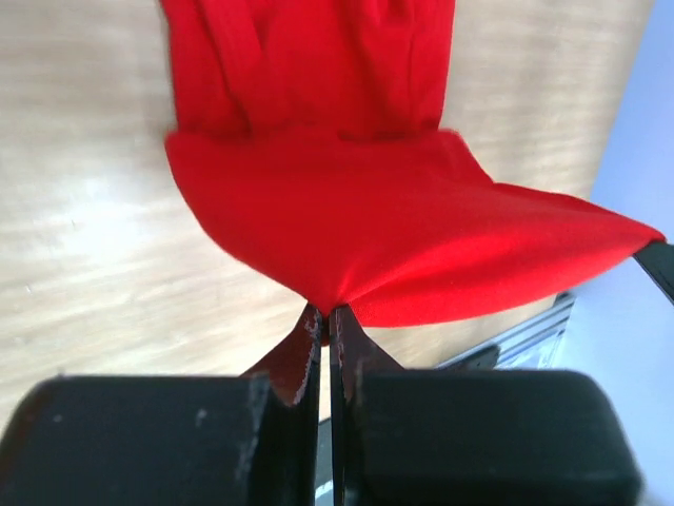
> Give me the depth of the surface at (32, 62). Measure in inches.
8.2
> Give me the depth of the surface at (412, 377). Measure in inches.
1.4
> Give me the depth of the surface at (656, 441). Measure in inches.
25.8
> Give me the depth of the surface at (493, 288). Measure in inches.
7.9
> Give me the depth of the surface at (237, 188). Measure in inches.
8.8
> Give me the depth of the surface at (232, 323). Measure in inches.
13.5
> Tell me the distance from the viewpoint to the surface at (2, 244). Measure in inches.
9.2
